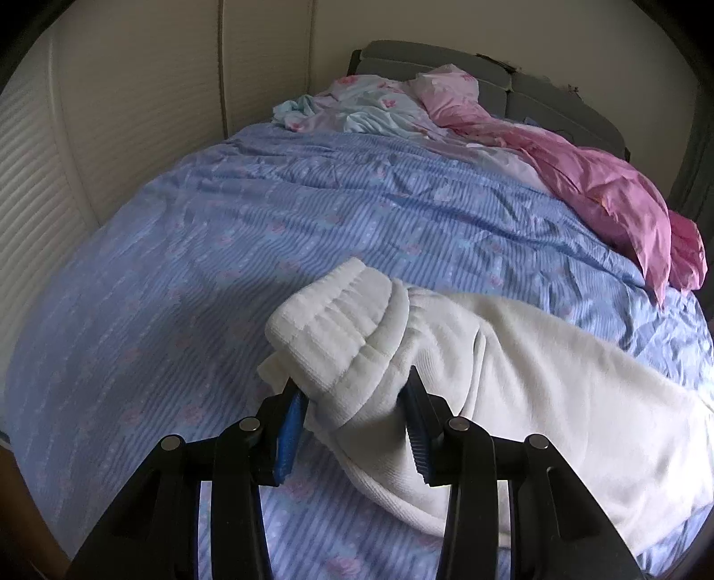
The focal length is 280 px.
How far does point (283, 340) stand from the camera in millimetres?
101

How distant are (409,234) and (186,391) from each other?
11.12 inches

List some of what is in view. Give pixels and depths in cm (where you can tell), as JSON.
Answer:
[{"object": "blue bedcover", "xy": [268, 223], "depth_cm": 31.3}, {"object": "grey headboard", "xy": [446, 58]}, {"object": "pale floral sheet", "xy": [357, 103], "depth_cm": 65.5}]

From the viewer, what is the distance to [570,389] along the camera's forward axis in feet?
0.594

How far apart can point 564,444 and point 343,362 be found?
0.686 ft

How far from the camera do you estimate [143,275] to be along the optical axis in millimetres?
263

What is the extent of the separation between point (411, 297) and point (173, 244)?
30.3 cm

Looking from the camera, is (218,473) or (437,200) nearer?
(218,473)

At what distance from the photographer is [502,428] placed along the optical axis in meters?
0.163

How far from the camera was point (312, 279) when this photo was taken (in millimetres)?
264

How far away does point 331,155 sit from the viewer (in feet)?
1.391

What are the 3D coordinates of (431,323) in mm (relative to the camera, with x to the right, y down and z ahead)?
(49, 13, 165)

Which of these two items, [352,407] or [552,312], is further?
[552,312]

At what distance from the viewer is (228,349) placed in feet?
0.709

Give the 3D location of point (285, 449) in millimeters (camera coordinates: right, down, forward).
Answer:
(-20, 44, 72)

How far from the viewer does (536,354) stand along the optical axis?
19.2cm

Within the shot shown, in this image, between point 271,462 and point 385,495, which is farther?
point 385,495

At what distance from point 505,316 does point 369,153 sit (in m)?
0.373
